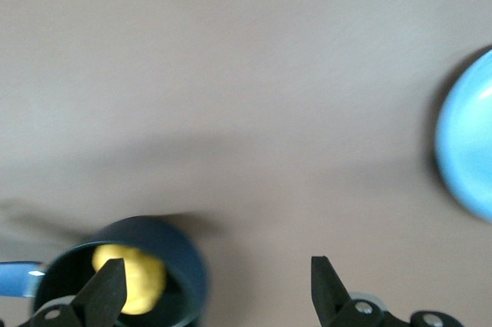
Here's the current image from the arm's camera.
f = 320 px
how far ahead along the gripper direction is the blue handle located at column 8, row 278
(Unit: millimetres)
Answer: It's 134 mm.
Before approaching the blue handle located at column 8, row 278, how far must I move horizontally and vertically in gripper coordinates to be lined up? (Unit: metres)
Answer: It's 0.214 m left and 0.084 m down in the gripper's frame.
